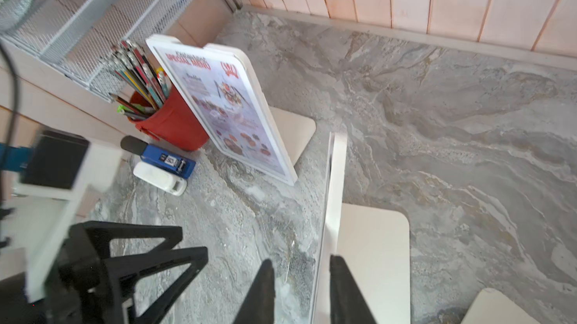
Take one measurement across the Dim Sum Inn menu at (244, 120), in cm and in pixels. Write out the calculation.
True span ≈ 21.9 cm
Edge pixels: (194, 46), (286, 182)
Span in pixels = √((286 - 194)² + (182 - 46)²) = 164 px
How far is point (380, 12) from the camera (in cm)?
48.6
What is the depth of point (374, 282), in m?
0.314
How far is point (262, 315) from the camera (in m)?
0.072
